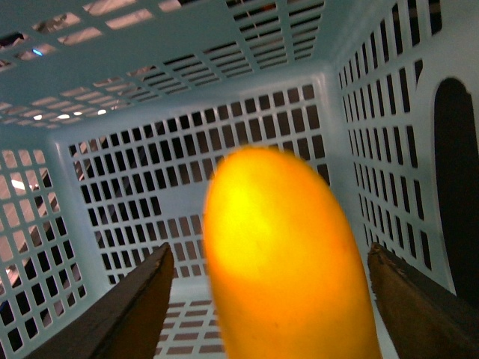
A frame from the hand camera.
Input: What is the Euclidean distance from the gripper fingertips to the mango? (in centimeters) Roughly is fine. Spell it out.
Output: two centimetres
